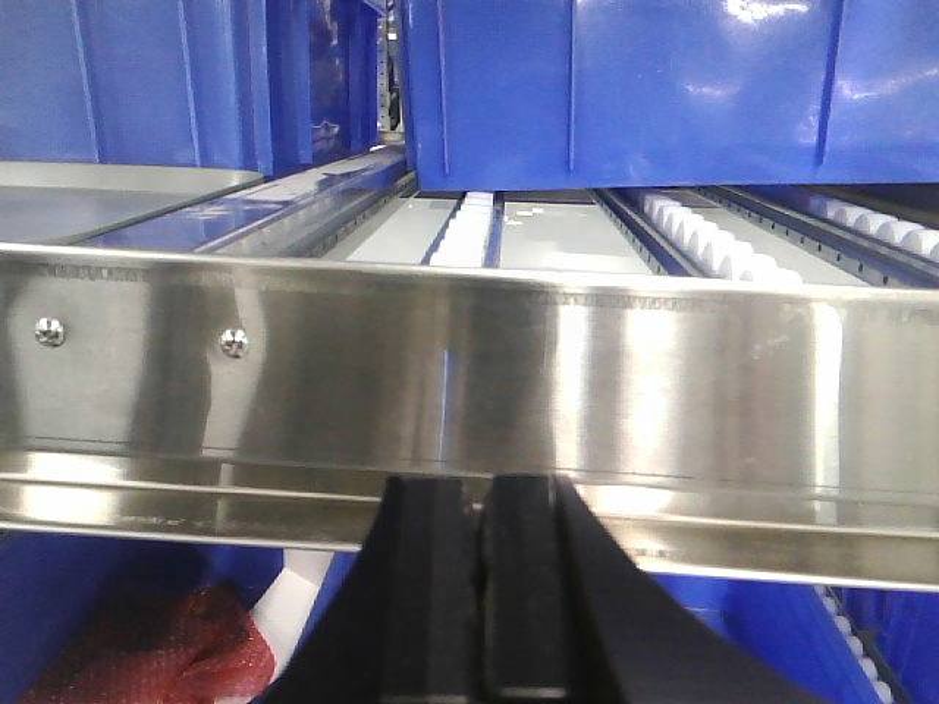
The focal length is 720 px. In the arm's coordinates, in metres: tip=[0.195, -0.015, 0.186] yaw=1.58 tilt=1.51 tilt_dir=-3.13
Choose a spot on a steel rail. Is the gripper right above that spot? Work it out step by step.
Steel rail: at (470, 382)
Going straight down, the gripper lands at: (470, 508)
Gap right in the picture ~ 0.001 m
Gap up in the picture ~ 0.091 m
Picture right, in the arm's axes = (cos(yaw), sin(yaw)) = (cos(1.58), sin(1.58)) = (-0.009, 1.000)
Picture up, in the arm's axes = (-sin(yaw), cos(yaw)) = (-1.000, -0.009)
Move = gap right * picture right + gap up * picture up = 0.001 * (-0.009, 1.000) + 0.091 * (-1.000, -0.009) = (-0.091, 0.000) m
Target = tip + move = (0.195, -0.015) + (-0.091, 0.000) = (0.104, -0.015) m
Distance to move = sqrt((-0.091)**2 + 0.000**2) = 0.091 m
Lined up (within 0.02 m)? 0.091 >= 0.02, so no
